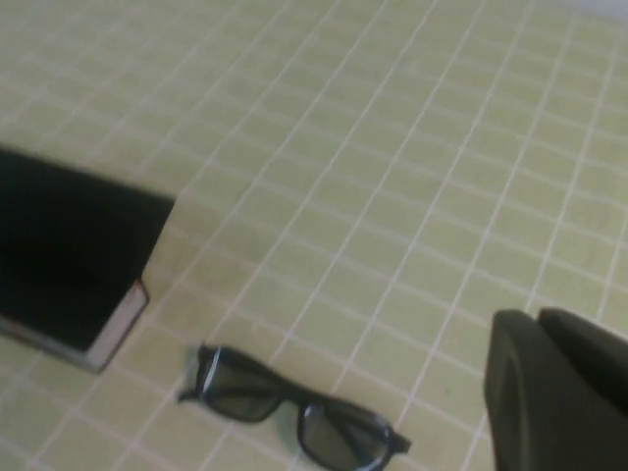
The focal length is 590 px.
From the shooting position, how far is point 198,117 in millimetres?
616

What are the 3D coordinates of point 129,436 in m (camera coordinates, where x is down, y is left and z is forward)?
(0.127, 0.124, 0.405)

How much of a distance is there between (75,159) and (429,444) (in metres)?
0.419

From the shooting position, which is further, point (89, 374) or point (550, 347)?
point (89, 374)

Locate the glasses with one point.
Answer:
(340,437)

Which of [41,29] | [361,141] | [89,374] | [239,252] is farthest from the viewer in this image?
[41,29]

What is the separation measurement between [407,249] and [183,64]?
0.350 m

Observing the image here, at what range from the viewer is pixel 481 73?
2.069 ft

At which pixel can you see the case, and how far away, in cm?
(68, 255), 43.4 cm

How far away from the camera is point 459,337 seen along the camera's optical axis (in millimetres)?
451

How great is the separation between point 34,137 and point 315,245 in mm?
317

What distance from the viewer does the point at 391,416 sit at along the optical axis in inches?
16.38

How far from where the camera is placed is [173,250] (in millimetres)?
498

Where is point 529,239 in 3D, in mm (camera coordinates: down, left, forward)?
(-7, -182, 503)

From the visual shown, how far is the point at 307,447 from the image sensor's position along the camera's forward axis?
0.401 metres

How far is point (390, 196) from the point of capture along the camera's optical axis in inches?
21.01

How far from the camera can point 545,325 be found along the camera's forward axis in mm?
105

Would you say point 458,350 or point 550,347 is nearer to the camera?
point 550,347

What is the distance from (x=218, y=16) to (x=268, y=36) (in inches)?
3.08
